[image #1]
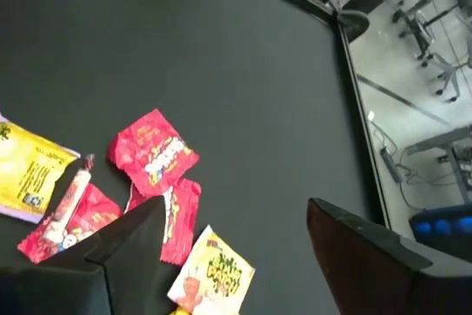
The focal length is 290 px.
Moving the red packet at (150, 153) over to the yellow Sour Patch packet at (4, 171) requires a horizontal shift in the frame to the left.
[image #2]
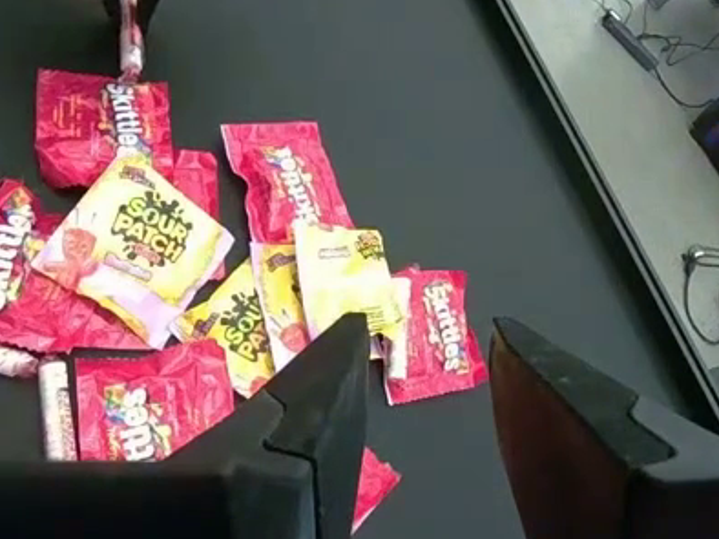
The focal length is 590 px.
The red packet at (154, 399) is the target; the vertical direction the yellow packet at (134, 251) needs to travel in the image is down.
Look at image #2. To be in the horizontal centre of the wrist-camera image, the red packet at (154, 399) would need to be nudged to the right.
